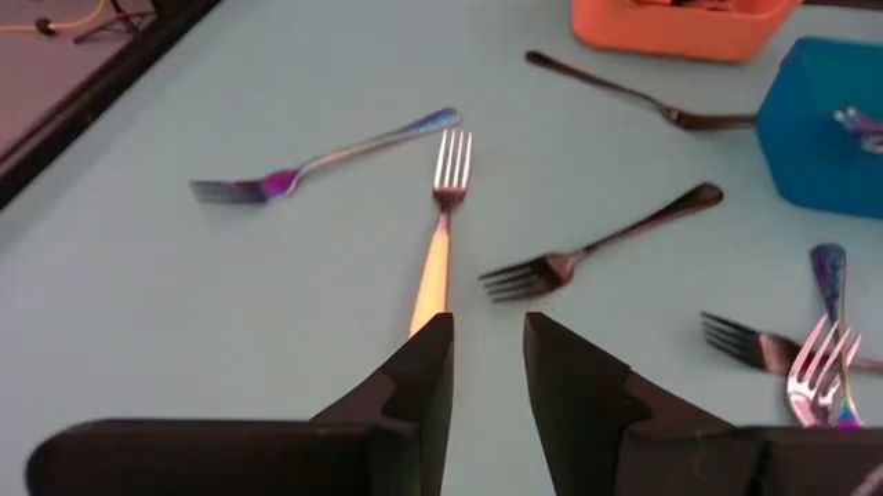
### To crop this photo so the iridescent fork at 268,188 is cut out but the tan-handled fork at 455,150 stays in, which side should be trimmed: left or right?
left

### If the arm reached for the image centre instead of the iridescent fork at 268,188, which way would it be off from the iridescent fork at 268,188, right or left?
right

